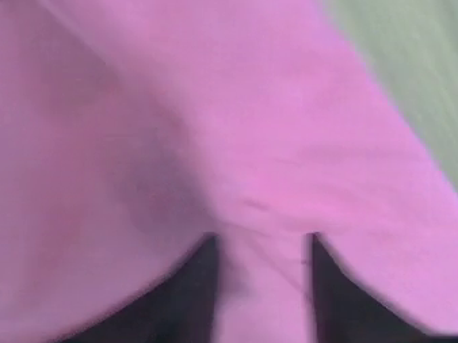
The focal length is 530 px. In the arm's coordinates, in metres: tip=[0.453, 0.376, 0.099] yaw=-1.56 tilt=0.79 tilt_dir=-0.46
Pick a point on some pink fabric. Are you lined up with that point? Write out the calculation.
Pink fabric: at (99, 69)
Spot straight below the gripper: (193, 194)
Gap right in the picture ~ -0.032 m
Gap up in the picture ~ 0.049 m
Picture right, in the arm's axes = (cos(yaw), sin(yaw)) = (cos(-1.56), sin(-1.56)) = (0.011, -1.000)
Picture up, in the arm's axes = (-sin(yaw), cos(yaw)) = (1.000, 0.011)
Move = gap right * picture right + gap up * picture up = -0.032 * (0.011, -1.000) + 0.049 * (1.000, 0.011) = (0.049, 0.033) m
Goal = tip + move = (0.453, 0.376) + (0.049, 0.033) = (0.502, 0.409) m
Length of the move = sqrt(0.049**2 + 0.033**2) = 0.059 m
Lined up (within 0.02 m)? 0.059 >= 0.02, so no
